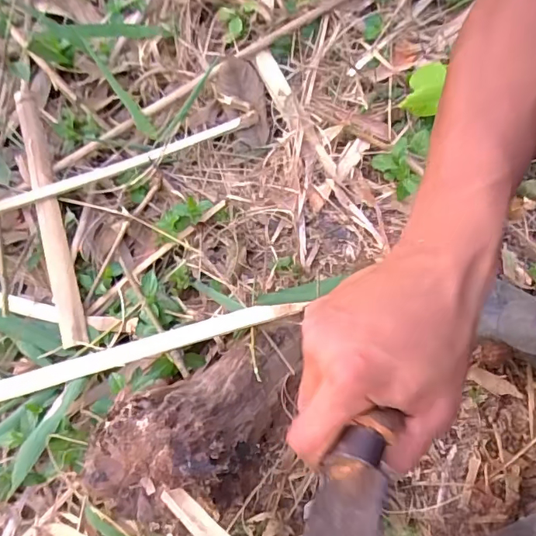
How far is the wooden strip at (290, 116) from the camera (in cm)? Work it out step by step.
Opposite edges: (259, 52), (334, 181)
Real size ≈ 23.3 cm
Size in the image = √((334 - 259)² + (181 - 52)²) = 149 px
Focal length ≈ 470 px
Depth = focal length · real size / size in the image = 470 · 23.3 / 149 = 73.5 cm
